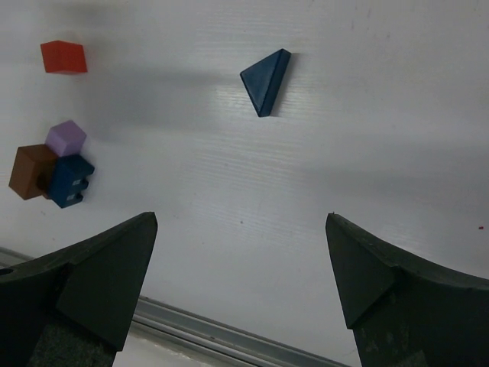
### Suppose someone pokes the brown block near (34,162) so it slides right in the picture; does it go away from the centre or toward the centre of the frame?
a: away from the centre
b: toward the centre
b

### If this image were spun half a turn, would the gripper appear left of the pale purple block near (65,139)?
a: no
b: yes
b

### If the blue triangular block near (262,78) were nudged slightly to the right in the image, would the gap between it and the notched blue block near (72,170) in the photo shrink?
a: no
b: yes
a

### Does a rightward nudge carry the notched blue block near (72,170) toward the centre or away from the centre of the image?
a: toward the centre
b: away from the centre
a

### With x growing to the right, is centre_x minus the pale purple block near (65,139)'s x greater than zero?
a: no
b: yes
b

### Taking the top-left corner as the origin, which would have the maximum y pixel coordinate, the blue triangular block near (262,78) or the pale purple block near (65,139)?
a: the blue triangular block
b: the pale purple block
b

